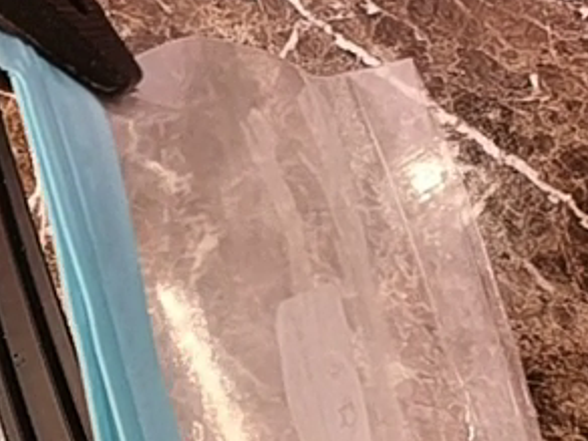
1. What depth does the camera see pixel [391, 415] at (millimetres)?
273 millimetres
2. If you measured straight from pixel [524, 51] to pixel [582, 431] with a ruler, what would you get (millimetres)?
174 millimetres
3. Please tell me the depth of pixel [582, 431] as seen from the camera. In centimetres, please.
25 centimetres
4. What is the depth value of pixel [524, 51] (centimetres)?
31 centimetres
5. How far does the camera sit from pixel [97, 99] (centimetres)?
11 centimetres
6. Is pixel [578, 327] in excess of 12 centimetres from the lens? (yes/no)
yes
